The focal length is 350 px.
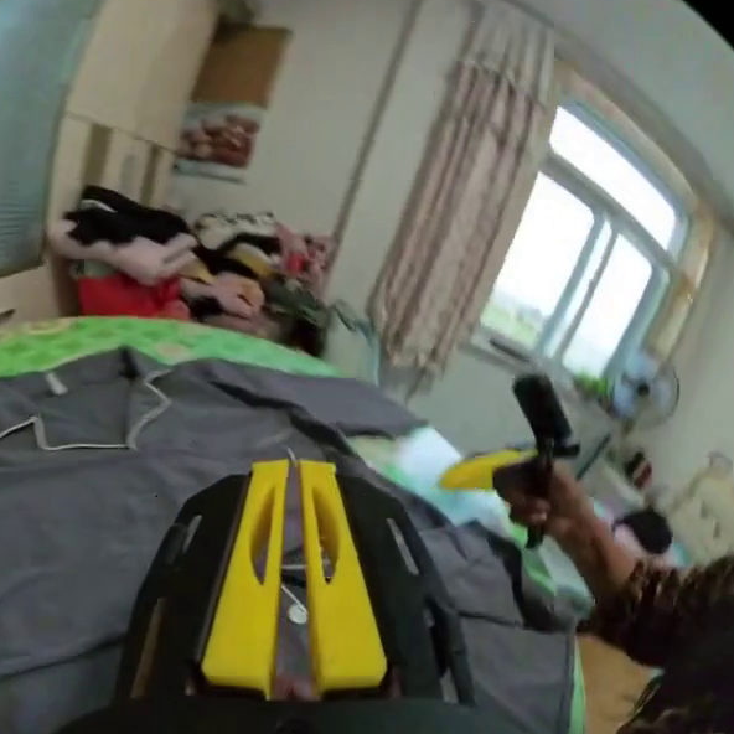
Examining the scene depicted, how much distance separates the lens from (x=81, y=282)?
3.231ft

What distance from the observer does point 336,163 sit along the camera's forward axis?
211.2 cm

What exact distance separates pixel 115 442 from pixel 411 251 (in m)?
1.992

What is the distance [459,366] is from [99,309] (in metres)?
2.253

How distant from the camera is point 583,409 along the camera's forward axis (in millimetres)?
2769

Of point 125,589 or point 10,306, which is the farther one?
point 10,306

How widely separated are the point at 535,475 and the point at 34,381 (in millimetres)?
739

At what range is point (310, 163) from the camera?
210.0cm

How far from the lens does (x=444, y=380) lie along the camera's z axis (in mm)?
2615

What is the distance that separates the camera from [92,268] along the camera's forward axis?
3.209 feet

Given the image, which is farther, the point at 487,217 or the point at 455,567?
the point at 487,217

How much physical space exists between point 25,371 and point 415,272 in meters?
2.002

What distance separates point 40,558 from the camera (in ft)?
0.607

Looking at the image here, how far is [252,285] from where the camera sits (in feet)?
5.896

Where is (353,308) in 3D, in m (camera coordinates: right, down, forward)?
(-0.076, -0.387, 2.338)

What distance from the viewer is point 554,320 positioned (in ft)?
9.477

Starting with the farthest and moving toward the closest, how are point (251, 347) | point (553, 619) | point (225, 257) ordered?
point (225, 257) → point (251, 347) → point (553, 619)

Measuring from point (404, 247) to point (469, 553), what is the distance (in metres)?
1.933

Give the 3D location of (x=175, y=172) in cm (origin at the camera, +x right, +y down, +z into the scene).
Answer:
(-113.2, -137.3, 196.3)

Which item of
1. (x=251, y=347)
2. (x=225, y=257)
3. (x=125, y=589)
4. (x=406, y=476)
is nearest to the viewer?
(x=125, y=589)

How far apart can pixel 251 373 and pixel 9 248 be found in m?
0.965

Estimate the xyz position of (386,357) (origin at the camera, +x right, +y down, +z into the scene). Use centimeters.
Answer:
(12.6, -6.2, 232.7)

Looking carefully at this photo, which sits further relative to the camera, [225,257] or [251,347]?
[225,257]
